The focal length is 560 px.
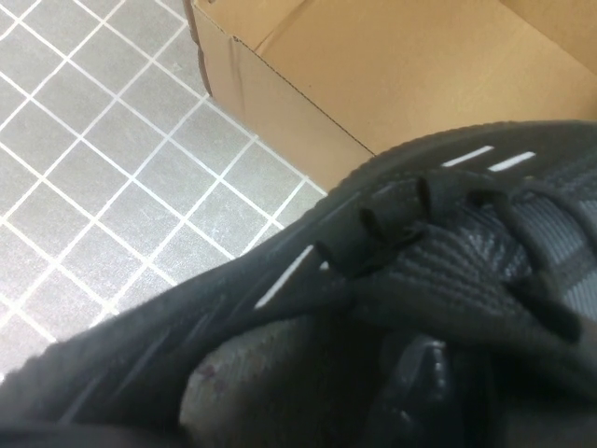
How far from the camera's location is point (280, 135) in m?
0.374

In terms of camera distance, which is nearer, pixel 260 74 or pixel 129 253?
pixel 260 74

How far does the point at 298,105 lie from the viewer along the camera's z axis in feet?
0.998

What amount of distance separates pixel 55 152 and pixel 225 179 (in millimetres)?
122

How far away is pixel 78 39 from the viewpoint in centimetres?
42.2

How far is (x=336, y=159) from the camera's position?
0.334m

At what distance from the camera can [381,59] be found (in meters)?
0.425

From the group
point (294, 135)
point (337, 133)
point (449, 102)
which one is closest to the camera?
point (337, 133)

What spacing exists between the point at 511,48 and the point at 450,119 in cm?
7.5

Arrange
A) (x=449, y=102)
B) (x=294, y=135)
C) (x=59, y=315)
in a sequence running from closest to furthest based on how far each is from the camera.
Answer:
(x=294, y=135)
(x=59, y=315)
(x=449, y=102)

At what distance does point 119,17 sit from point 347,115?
18.7cm

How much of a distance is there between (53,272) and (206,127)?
0.484 feet

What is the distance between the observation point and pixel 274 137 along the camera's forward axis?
385mm

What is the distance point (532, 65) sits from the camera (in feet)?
1.398

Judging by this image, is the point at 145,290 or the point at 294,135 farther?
the point at 145,290

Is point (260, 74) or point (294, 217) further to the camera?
point (294, 217)

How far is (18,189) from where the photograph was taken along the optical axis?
0.399 metres

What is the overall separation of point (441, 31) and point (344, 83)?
86 millimetres

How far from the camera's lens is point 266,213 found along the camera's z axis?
0.403m

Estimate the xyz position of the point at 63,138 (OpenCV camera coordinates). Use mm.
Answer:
(-163, -66, 407)

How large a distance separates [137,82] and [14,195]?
119mm

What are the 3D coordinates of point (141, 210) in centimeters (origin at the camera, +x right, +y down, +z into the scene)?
(-10.6, -1.4, 39.9)

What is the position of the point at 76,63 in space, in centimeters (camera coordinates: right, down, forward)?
(-15.8, -12.4, 41.9)
